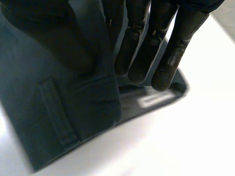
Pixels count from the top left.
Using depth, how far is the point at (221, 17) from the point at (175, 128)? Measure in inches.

21.6

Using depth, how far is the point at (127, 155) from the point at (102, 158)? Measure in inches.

1.4

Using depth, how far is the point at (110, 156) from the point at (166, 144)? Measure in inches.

3.6

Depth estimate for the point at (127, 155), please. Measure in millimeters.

204

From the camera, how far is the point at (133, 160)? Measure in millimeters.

203

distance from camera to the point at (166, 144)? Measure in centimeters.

22.9

